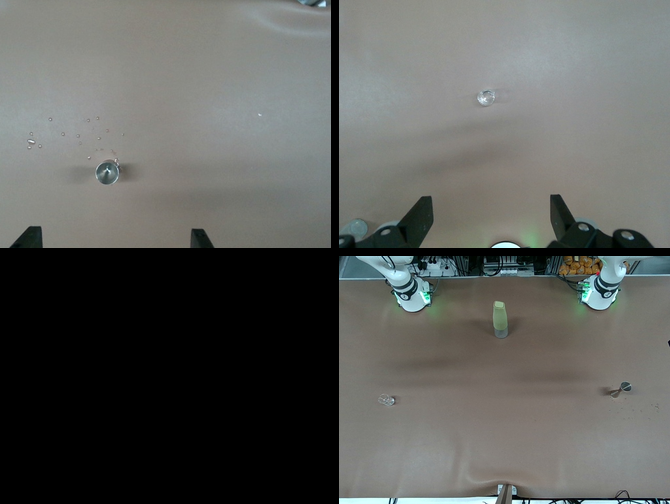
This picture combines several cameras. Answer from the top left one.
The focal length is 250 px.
Edge to edge, how wide is the metal jigger at (107, 172)? Answer in cm.
4.9 centimeters
distance from camera to the metal jigger at (107, 172)? Answer in cm.
53.4 centimeters
